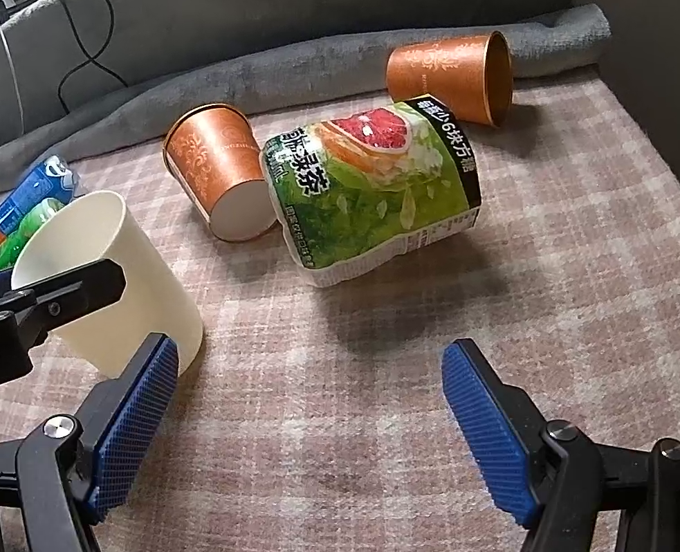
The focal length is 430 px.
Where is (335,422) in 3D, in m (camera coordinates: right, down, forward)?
(-0.001, 0.068, 0.188)

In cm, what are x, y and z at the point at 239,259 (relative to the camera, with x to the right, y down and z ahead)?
(-6.4, -1.0, 26.9)

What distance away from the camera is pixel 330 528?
16.0 centimetres

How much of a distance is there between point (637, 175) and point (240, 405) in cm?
28.0

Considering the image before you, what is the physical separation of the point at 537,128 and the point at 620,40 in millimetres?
203

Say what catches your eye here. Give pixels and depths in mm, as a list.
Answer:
- cup [148, 307]: 184 mm
- grapefruit green tea bottle [373, 189]: 183 mm

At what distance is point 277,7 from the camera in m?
0.328

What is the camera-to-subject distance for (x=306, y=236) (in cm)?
18.5

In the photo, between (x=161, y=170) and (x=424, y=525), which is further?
(x=161, y=170)

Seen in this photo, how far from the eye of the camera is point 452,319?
0.207m

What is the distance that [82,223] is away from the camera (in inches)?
7.56

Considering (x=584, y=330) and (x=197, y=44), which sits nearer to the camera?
(x=584, y=330)

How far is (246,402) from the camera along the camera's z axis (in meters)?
0.205

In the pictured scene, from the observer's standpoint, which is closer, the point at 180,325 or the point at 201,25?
the point at 180,325

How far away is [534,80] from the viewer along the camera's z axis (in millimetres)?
310

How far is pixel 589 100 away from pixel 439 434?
0.914 ft

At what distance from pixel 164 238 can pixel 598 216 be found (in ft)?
0.971

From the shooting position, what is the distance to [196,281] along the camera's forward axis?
265mm
